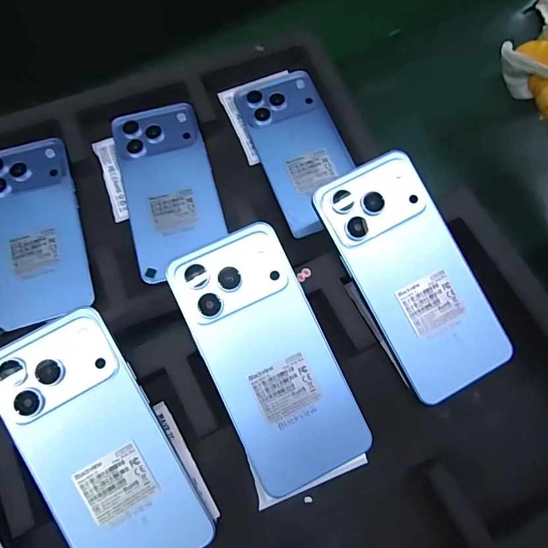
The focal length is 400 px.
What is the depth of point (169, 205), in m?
0.332
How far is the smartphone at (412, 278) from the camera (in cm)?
27.1
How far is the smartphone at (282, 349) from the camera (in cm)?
25.6
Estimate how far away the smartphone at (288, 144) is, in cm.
35.3
